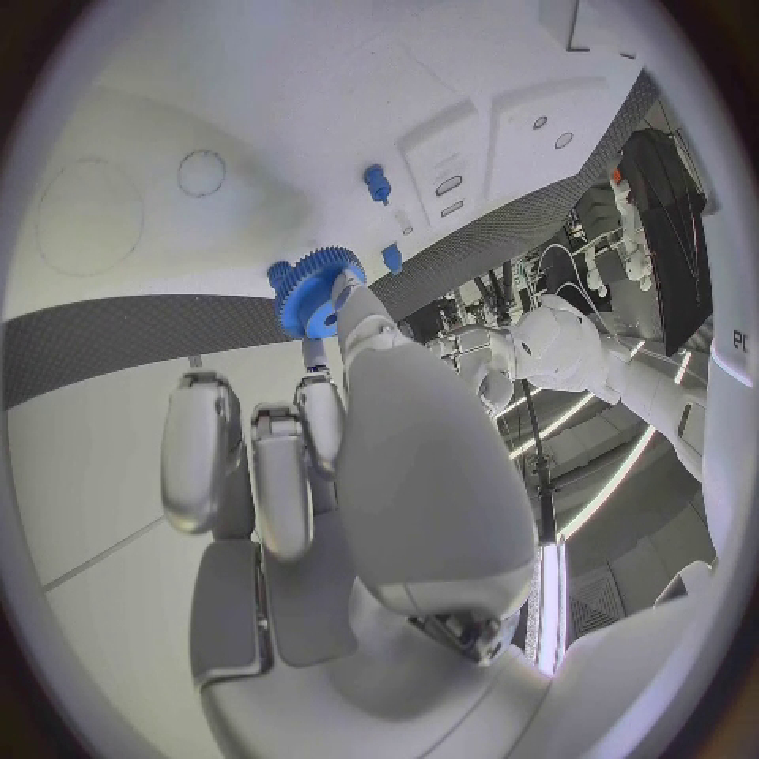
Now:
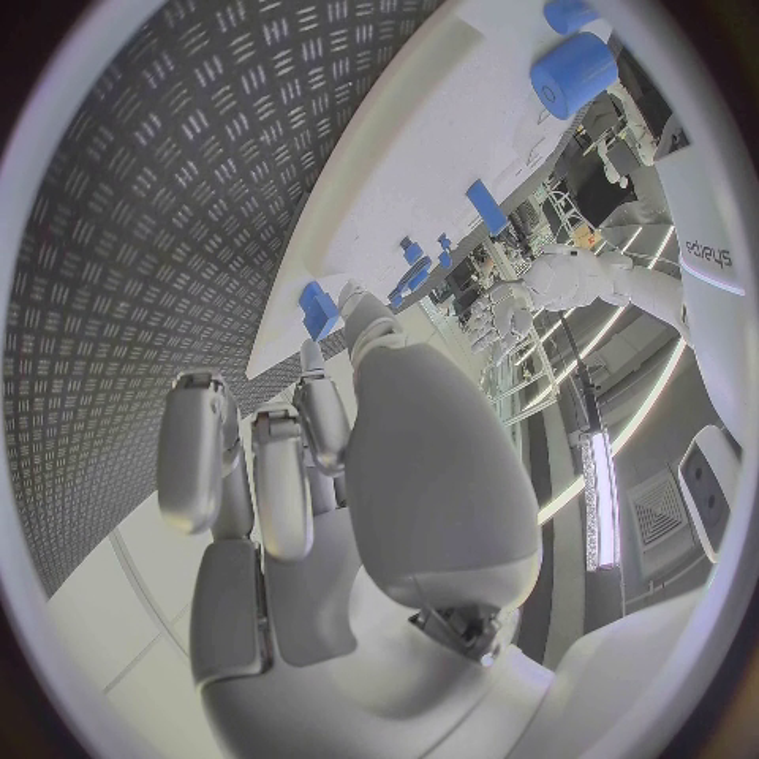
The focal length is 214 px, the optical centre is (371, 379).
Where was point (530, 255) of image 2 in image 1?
[506, 324]
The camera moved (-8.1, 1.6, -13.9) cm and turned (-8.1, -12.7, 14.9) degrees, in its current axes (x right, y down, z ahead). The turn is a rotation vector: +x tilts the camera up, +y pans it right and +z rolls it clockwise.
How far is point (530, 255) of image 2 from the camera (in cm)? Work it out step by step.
Same point in image 1: (506, 324)
Lens distortion: too large to triangulate
Depth ≈ 64.0 cm
